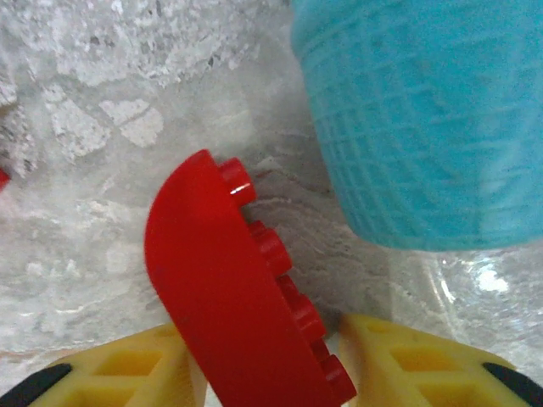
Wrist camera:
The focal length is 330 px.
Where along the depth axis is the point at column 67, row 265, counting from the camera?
96 millimeters
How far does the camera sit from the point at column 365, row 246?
88 millimeters
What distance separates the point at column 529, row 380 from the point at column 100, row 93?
111 millimeters
